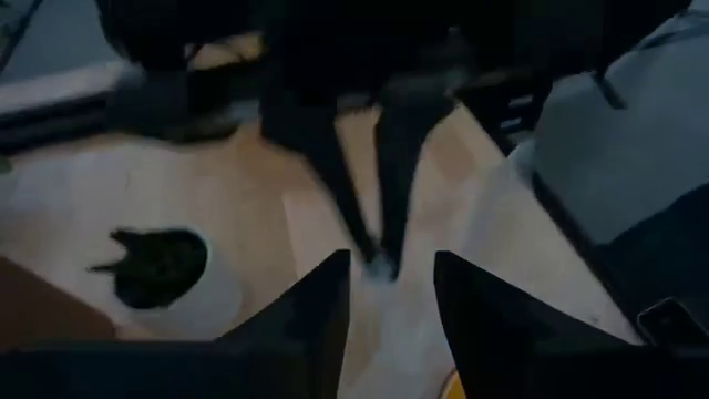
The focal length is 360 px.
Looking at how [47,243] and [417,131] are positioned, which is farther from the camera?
[47,243]

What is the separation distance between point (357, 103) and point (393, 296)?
20.3 centimetres

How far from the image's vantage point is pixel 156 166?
1.389 feet

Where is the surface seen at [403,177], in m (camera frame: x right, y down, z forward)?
(0.019, -0.010, 0.149)

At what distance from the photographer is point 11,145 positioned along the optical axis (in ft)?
1.46

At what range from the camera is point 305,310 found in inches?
2.63

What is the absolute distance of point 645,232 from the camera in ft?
1.10

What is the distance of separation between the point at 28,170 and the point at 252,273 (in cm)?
33.6

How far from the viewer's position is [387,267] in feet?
0.50

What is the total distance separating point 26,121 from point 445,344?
1.877ft

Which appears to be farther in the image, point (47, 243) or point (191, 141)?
point (47, 243)

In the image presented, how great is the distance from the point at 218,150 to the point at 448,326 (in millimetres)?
403

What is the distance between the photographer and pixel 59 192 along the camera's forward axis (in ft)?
1.34

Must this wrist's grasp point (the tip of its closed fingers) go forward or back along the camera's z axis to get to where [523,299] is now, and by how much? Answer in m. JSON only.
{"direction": "back", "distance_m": 0.036}

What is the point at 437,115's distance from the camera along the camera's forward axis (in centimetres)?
14.2

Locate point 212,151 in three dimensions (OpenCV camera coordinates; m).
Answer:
(-0.176, -0.062, 0.434)

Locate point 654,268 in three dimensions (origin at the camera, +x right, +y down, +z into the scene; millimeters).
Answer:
(258, 58, 308)

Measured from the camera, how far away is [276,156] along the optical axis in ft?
1.38

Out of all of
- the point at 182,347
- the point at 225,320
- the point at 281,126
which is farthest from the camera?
the point at 225,320

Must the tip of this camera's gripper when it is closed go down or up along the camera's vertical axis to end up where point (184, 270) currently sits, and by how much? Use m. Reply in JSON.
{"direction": "down", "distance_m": 0.028}

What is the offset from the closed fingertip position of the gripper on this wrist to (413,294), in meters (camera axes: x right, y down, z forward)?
(0.038, 0.060, 0.200)

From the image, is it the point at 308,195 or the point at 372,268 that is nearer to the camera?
the point at 372,268

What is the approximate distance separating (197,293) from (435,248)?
0.672ft

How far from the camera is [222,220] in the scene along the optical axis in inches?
14.59

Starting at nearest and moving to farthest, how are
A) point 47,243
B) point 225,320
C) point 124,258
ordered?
point 124,258, point 225,320, point 47,243

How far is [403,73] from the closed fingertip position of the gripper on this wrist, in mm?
79

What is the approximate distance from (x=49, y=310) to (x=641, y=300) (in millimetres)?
438
